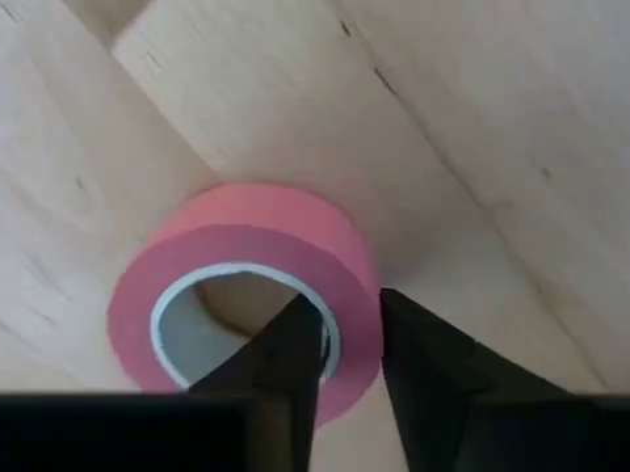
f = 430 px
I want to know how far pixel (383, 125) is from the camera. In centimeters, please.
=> I'd estimate 9.4 centimetres.
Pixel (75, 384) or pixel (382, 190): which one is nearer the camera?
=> Pixel (382, 190), I think.
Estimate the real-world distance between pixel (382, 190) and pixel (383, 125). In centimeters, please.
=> Close to 1.5 centimetres.
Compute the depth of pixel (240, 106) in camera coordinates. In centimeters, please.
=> Maybe 9.6 centimetres.
